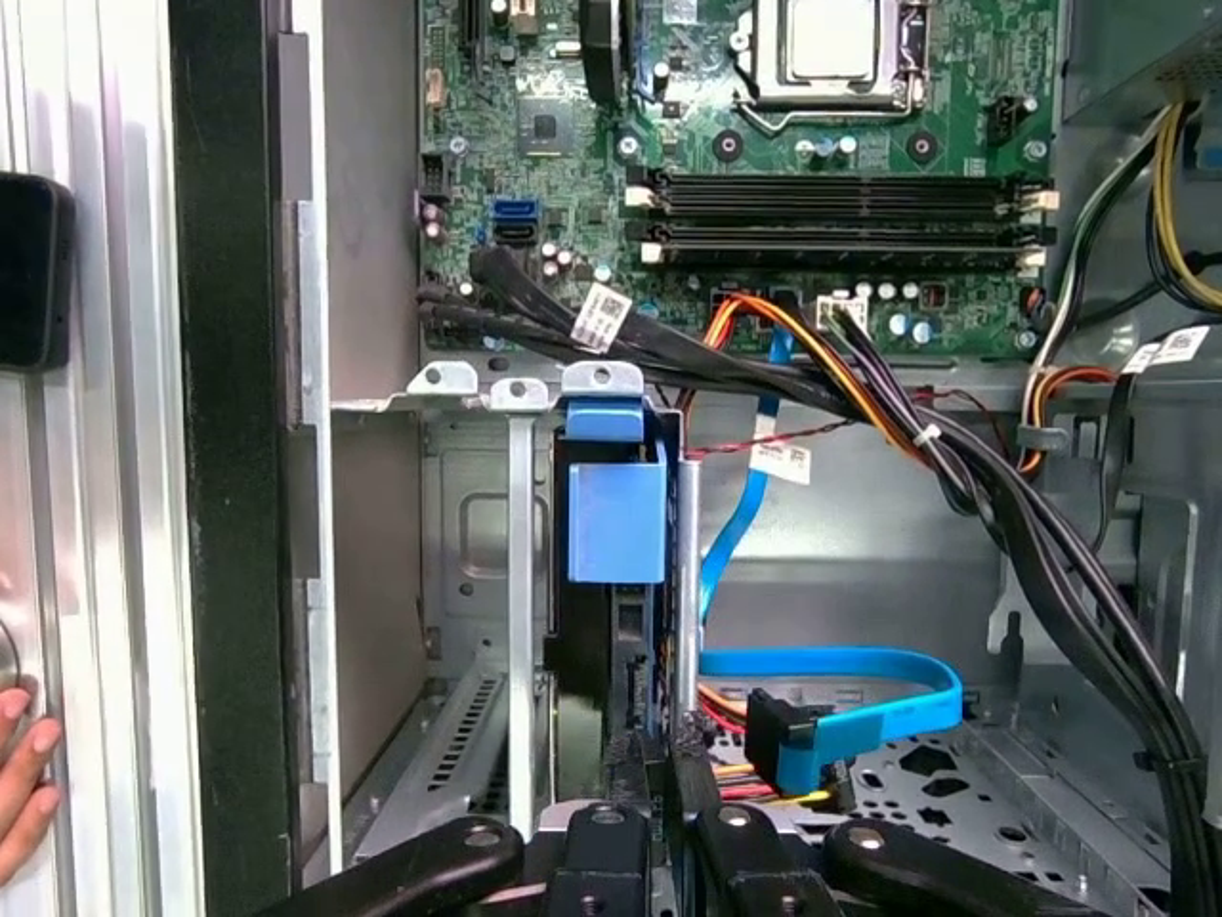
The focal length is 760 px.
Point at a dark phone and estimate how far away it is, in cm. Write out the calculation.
Pixel: (35, 209)
Opposite edges: (37, 176), (37, 369)
Size in the image = 369 - 176 = 193 px
Physical size ~ 7.8 cm
Distance from the camera = focal length * physical size / size in the image = 760 * 7.8 / 193 = 30.7 cm
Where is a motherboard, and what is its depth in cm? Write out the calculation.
Pixel: (808, 153)
Opposite edges: (421, 172), (1047, 179)
Size in the image = sqrt((1047 - 421)**2 + (179 - 172)**2) = 626 px
Physical size ~ 23.6 cm
Distance from the camera = focal length * physical size / size in the image = 760 * 23.6 / 626 = 28.7 cm
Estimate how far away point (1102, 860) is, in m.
0.207
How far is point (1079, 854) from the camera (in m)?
0.213
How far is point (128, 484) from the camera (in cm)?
33.0
